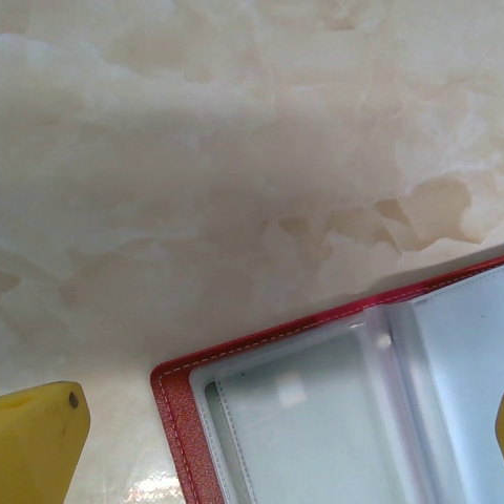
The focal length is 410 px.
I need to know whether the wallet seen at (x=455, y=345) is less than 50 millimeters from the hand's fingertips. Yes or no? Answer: No
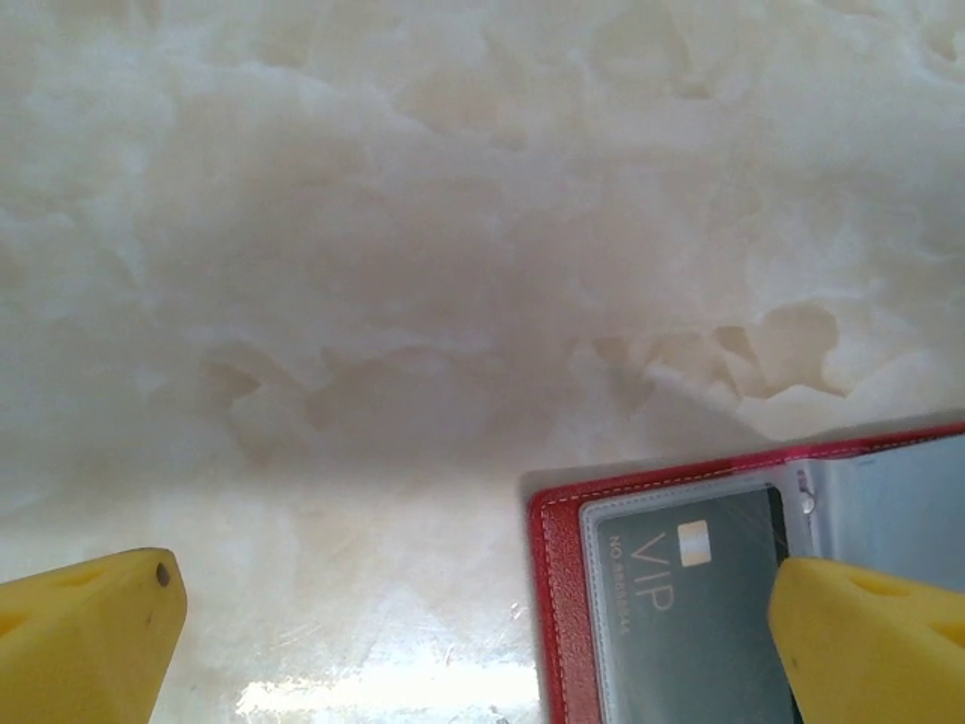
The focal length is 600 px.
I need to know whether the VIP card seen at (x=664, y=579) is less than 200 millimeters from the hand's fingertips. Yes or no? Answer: Yes
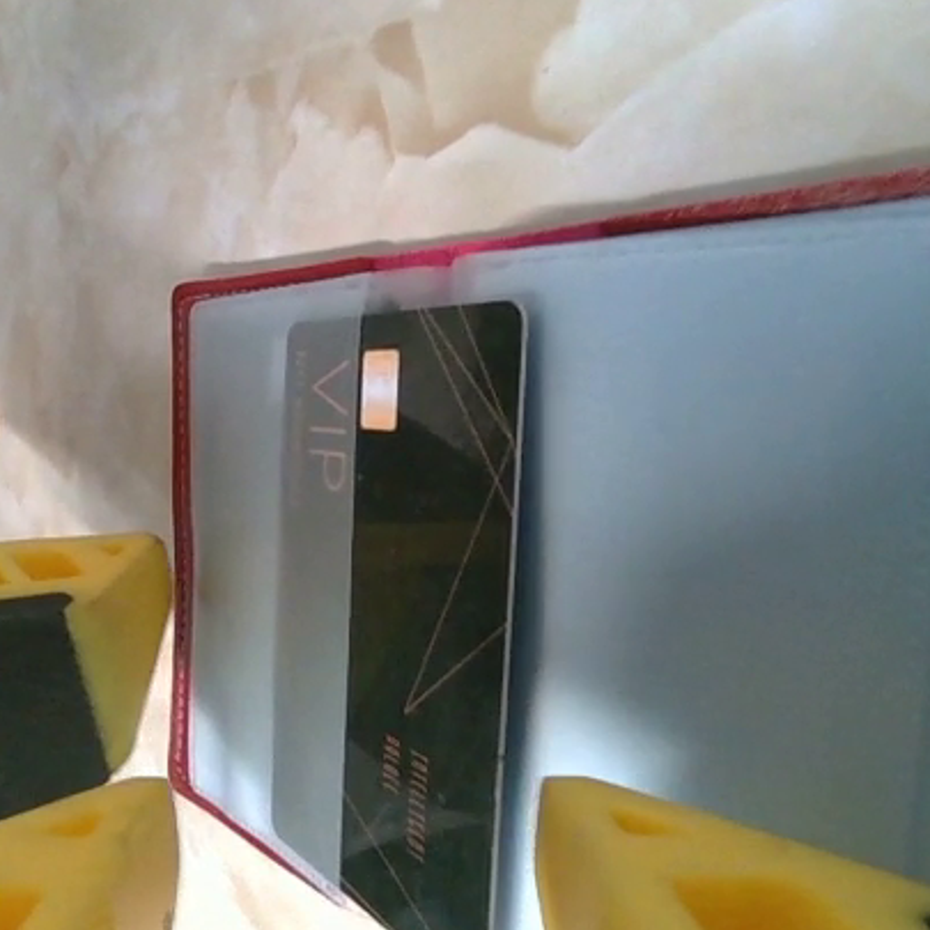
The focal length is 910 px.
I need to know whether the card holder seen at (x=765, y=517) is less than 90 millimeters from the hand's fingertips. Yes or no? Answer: Yes
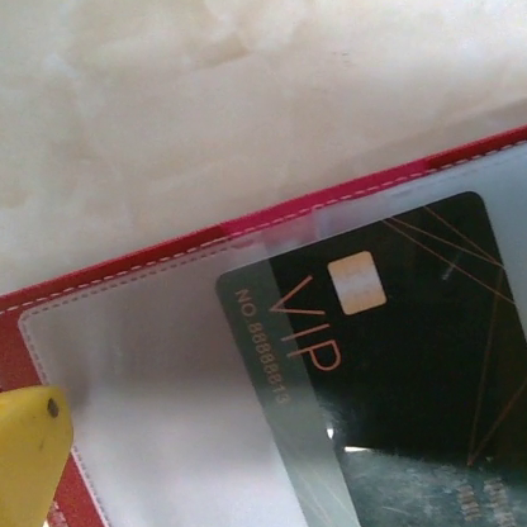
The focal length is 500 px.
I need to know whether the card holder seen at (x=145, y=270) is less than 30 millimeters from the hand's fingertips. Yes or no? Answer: No
